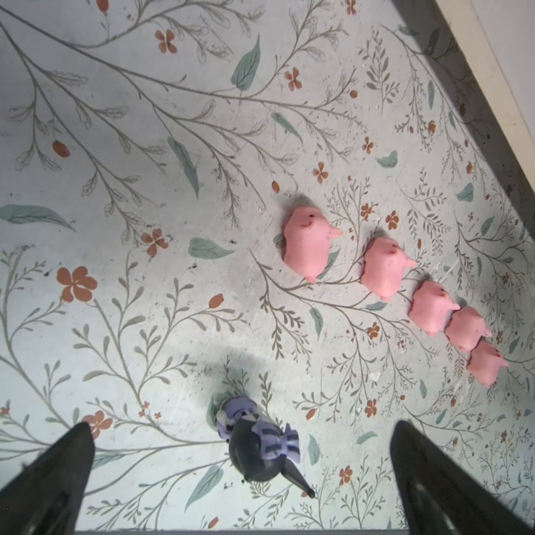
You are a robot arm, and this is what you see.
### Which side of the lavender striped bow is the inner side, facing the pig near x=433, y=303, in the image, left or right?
right

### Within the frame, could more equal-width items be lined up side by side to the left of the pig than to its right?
yes

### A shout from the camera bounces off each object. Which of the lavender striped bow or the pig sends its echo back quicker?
the lavender striped bow

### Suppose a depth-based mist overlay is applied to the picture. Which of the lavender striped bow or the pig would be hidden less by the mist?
the lavender striped bow

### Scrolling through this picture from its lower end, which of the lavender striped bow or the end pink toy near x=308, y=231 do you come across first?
the lavender striped bow

